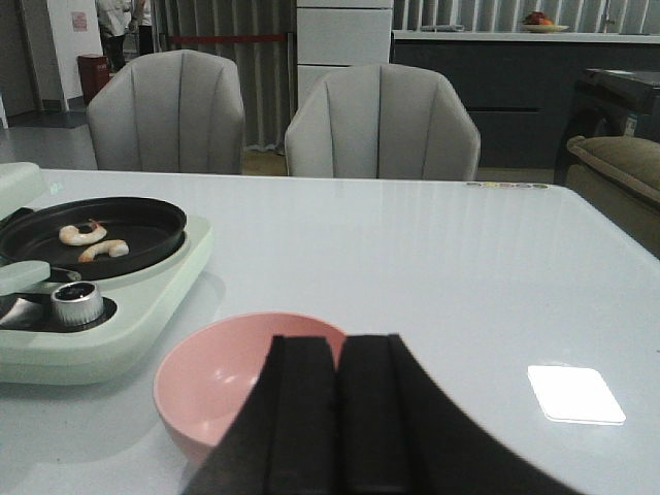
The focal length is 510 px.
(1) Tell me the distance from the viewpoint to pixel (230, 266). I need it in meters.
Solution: The depth is 0.589 meters.
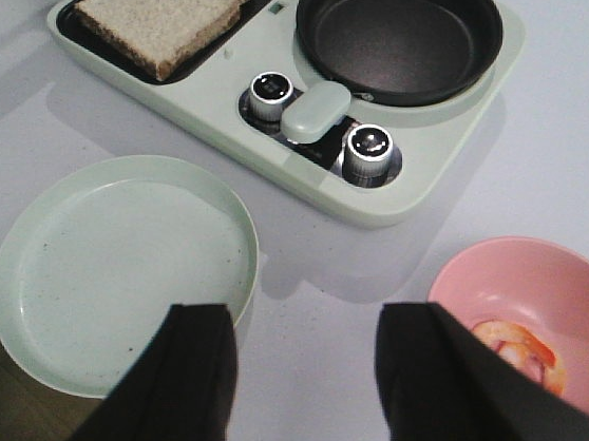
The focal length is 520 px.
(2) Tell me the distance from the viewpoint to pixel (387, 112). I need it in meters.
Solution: The depth is 0.395 meters.
